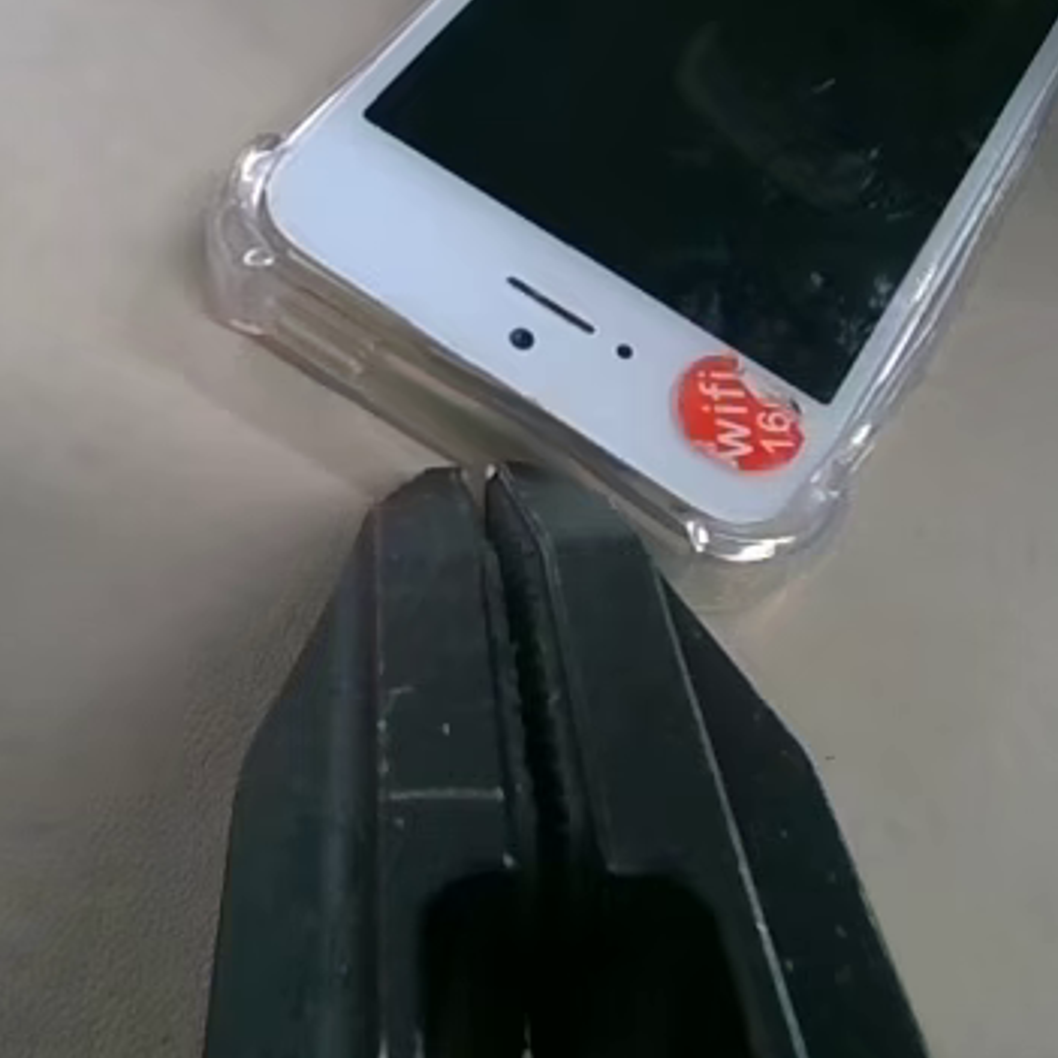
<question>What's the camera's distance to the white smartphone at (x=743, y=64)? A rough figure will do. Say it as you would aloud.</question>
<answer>One hundred twenty millimetres.</answer>
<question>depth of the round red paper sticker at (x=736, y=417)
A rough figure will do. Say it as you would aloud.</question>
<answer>One hundred one millimetres.</answer>
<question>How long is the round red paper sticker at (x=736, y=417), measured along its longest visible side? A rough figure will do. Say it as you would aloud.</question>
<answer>Twelve millimetres.</answer>
